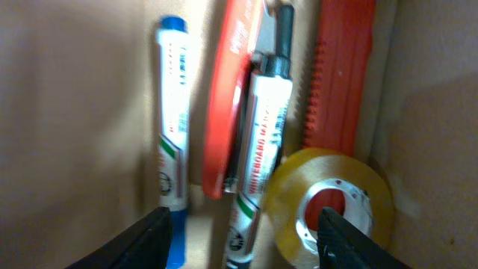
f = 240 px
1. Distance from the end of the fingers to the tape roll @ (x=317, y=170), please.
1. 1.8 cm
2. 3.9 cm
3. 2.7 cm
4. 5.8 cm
2
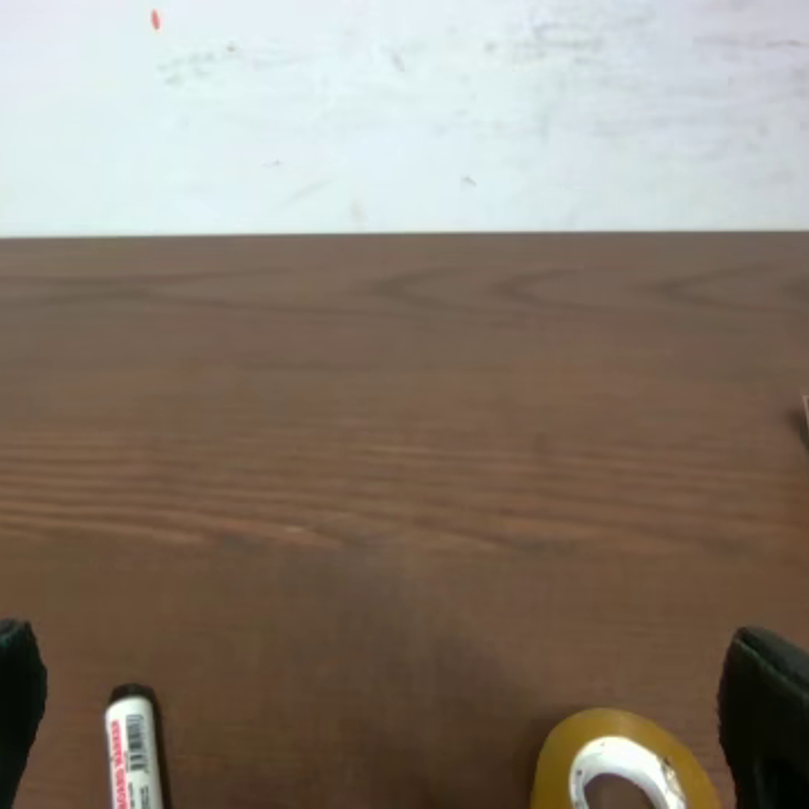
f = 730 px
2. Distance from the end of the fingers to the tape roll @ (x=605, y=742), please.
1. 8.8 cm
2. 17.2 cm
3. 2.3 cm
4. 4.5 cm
2
